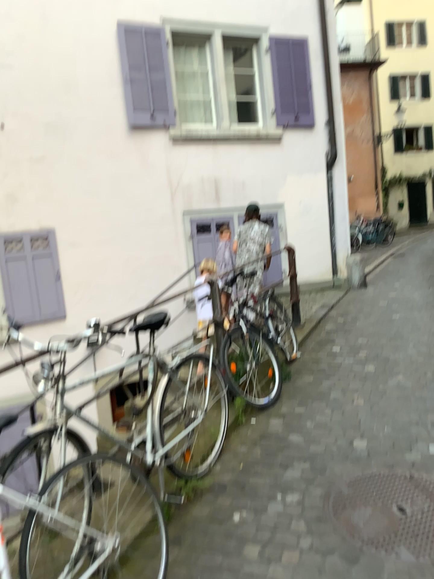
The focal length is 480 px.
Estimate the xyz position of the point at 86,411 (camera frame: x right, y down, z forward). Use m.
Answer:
(-0.58, 0.55, 2.12)

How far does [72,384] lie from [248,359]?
2.04 meters

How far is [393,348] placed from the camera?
4586 millimetres

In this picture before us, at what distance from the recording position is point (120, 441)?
2.15 metres

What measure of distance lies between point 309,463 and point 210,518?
709 millimetres

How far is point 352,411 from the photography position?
3.39 metres

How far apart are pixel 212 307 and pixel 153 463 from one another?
1423mm

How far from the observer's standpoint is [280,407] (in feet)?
11.9

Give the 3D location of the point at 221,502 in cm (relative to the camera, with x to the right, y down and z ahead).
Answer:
(2, 111, 249)

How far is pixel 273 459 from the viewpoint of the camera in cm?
286

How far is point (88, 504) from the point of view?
6.59ft

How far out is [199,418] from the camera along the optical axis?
2832mm

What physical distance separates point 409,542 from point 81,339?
1.67m

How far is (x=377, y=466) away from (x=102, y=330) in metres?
1.76

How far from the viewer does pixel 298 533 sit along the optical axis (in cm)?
220

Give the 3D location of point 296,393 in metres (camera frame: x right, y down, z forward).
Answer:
(0.63, 0.85, 3.86)

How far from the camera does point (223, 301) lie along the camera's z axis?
3695 millimetres

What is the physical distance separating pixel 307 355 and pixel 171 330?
2.40 metres
